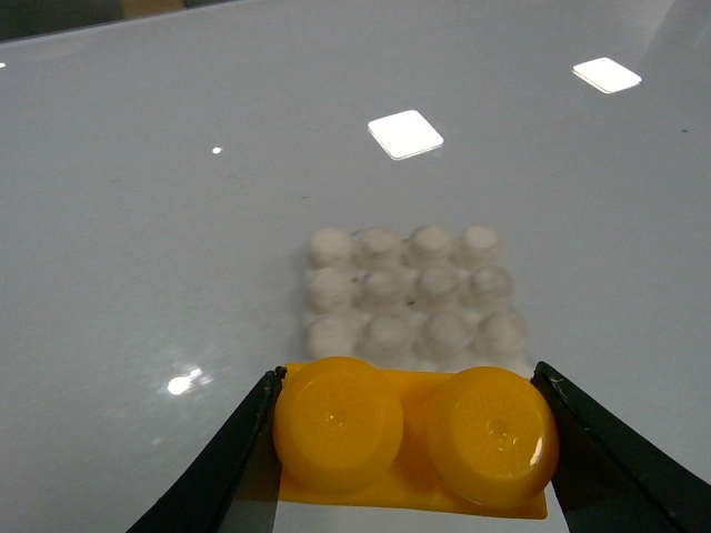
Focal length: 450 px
Q1. How far does the camera sit from the yellow block near <411, 426> (centimeters)? Format: JSON
A1. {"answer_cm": 9.5}

Q2. Camera-to-point <280, 396> range (centimeters)? Format: JSON
A2. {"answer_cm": 8.9}

Q3. Which one's nearer, point <653, 509> or point <73, 438>? Format: JSON
A3. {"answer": "point <653, 509>"}

Q4. Distance of point <659, 382> from the lens (centimeters)? Format: JSON
A4. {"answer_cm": 26.0}

Q5. Would you say point <500, 474> sits under 4.7 cm away from the camera? Format: JSON
A5. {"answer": false}

Q6. Determine the distance from the yellow block near <411, 426> to point <500, 474>. Answer in centimeters. Format: JSON
A6. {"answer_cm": 2.1}

Q7. What depth does the camera see point <209, 394> at (centimeters)? Format: JSON
A7. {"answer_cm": 24.5}

